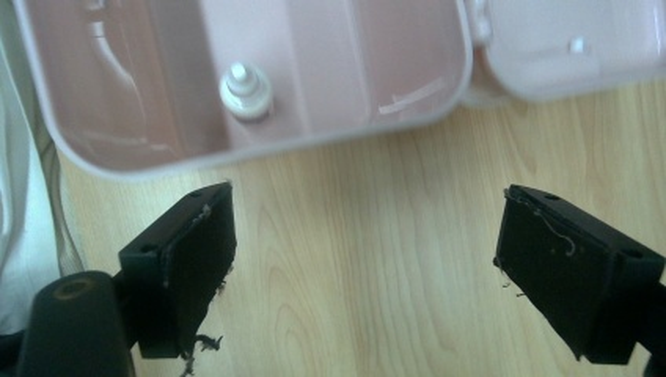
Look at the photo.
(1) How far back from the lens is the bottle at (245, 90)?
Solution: 20.1 cm
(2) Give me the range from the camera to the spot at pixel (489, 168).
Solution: 27.8 cm
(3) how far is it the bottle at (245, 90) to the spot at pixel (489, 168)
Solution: 19.9 cm
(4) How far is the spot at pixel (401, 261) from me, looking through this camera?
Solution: 27.1 cm
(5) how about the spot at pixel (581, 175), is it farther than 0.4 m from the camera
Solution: No
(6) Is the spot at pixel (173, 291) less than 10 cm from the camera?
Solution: Yes
